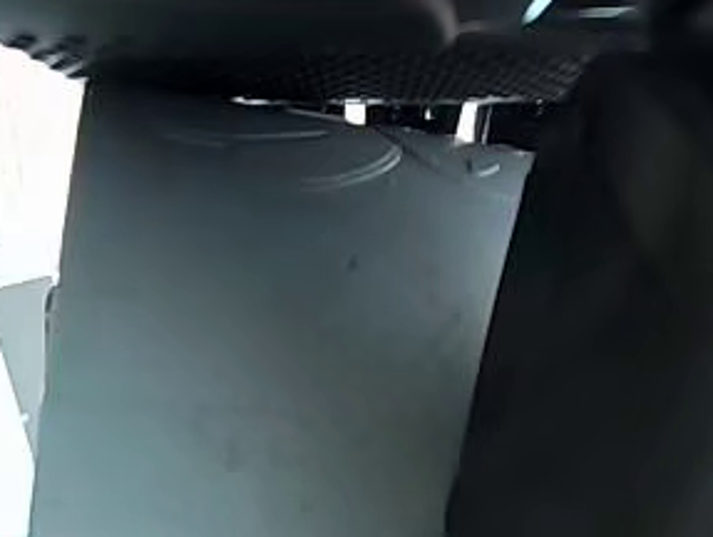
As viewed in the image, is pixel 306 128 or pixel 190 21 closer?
pixel 190 21

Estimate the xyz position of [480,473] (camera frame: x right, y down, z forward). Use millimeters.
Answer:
(11, 19, 66)

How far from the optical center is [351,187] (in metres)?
0.085

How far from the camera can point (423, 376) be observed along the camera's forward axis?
0.082 m

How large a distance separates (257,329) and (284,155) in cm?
2.0

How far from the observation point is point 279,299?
8.1cm

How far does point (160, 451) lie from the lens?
0.253ft

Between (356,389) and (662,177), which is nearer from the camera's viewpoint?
(662,177)

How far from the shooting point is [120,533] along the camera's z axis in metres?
0.077

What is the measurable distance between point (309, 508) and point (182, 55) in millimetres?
48

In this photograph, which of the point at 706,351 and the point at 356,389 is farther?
the point at 356,389

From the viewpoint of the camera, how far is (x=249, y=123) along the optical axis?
8.4 centimetres

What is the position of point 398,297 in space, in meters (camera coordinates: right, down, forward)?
(0.005, 0.003, 0.084)

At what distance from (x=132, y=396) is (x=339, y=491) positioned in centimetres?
2.4

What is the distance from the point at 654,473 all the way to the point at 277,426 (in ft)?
0.133

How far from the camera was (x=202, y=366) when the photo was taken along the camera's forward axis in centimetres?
7.8

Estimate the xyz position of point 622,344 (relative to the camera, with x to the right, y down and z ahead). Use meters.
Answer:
(0.019, 0.005, 0.052)

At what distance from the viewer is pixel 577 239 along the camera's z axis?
56 mm

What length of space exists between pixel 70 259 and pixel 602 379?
0.055 meters

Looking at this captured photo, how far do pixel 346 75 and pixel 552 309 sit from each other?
29 millimetres

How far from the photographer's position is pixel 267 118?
0.085 m
